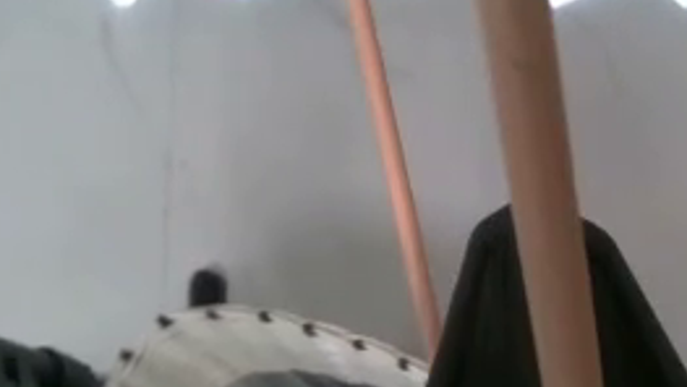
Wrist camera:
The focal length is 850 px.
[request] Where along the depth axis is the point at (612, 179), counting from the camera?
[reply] The camera is separated from the point at (612, 179) by 41.6 inches.
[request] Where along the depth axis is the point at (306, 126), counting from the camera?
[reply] The camera is separated from the point at (306, 126) by 43.5 inches.
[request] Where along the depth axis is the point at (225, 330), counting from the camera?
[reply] The camera is separated from the point at (225, 330) by 24.2 inches.
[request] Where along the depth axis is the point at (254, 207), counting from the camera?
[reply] The camera is separated from the point at (254, 207) by 42.4 inches.
